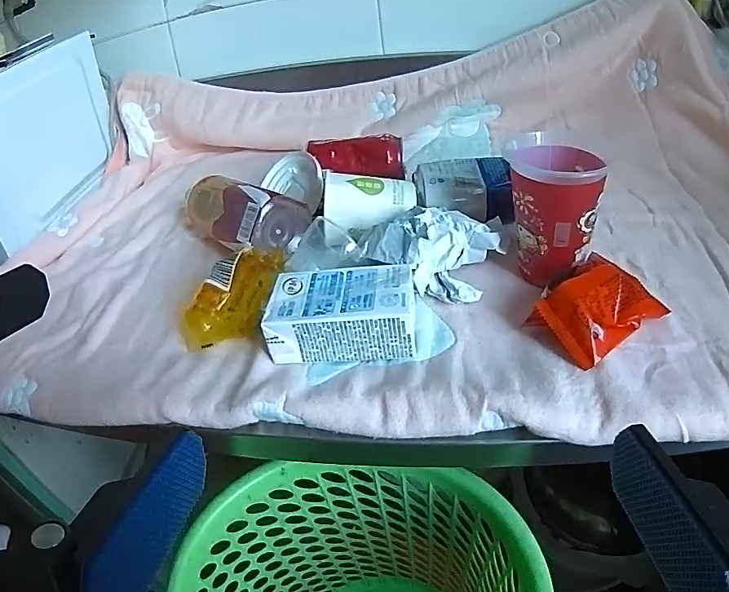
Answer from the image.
(1) What distance separates point <225, 18> from the camera? In cm, please.
Solution: Roughly 64.6 centimeters.
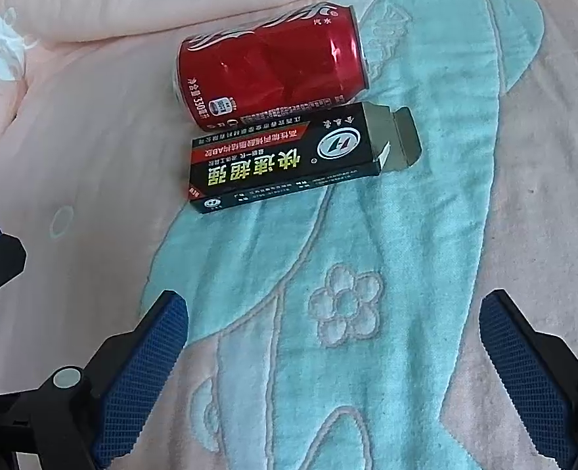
(2) What distance separates point <272, 291> from the camera? In cm, please.
Solution: Roughly 20.7 centimeters.
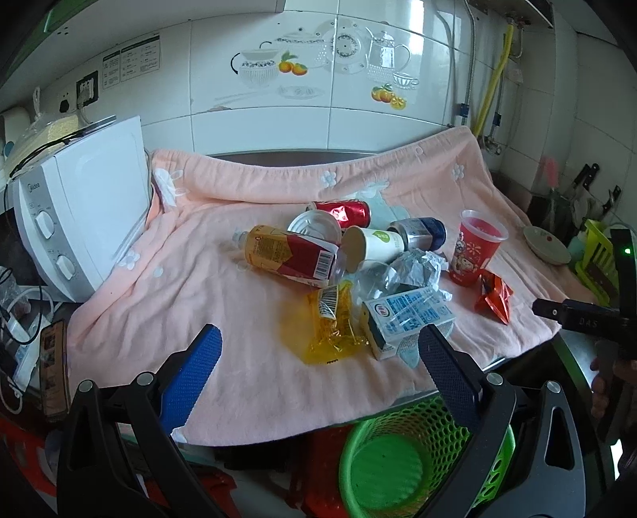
(3) What distance separates point <268, 51> from the camera? In cm, please.
Solution: Roughly 38.7 centimeters.
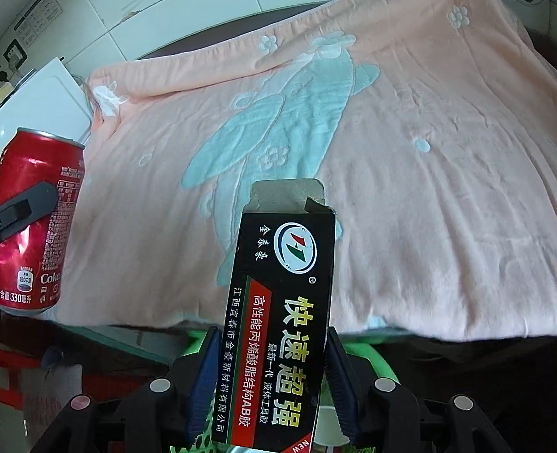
(4) What distance separates point <131, 286> from the camera? In cm, please.
Solution: Roughly 24.7 centimeters.
